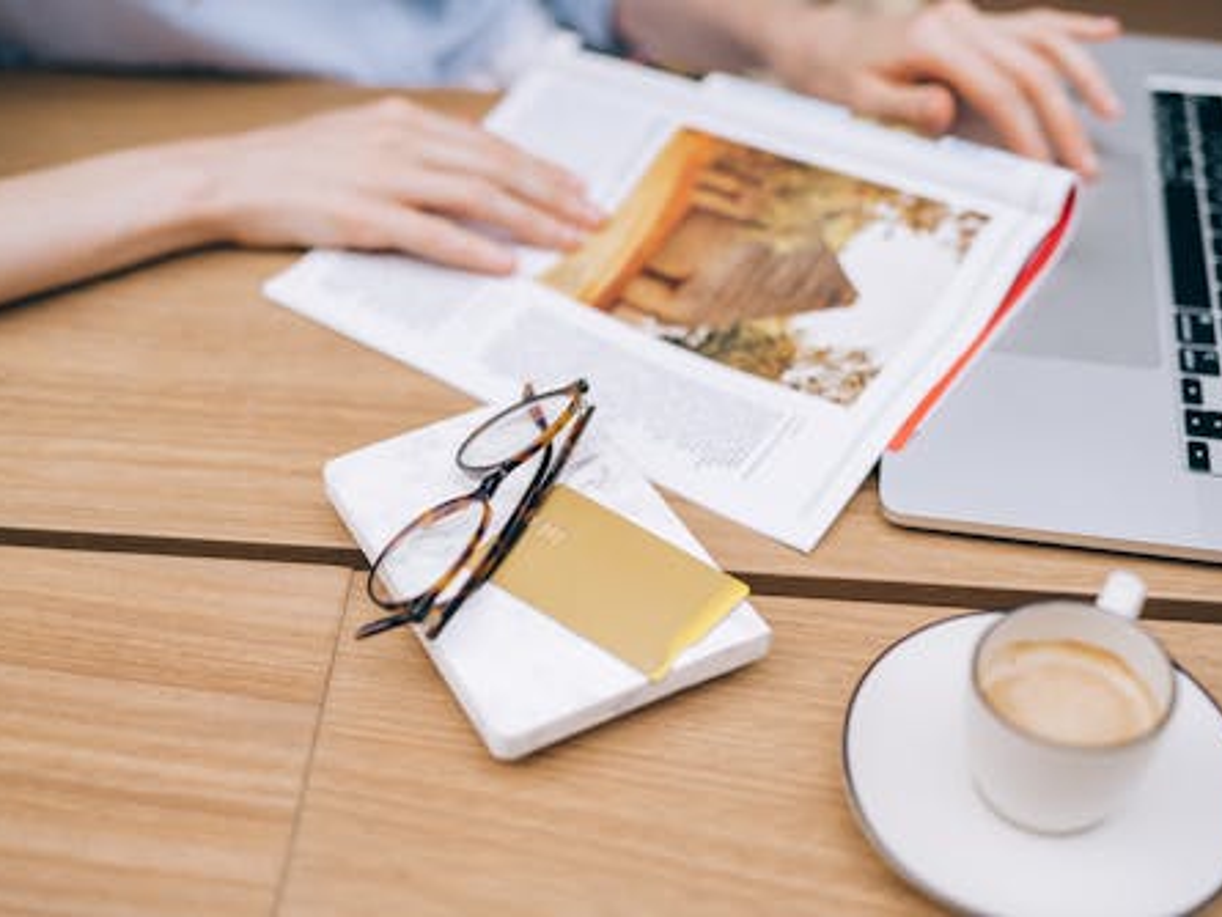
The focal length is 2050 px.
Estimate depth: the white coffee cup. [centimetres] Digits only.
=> 57.0
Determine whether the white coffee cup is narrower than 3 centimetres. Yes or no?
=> No
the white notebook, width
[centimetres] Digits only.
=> 8.7
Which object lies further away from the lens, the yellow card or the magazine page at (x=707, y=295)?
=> magazine page
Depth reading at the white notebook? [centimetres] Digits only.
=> 62.4
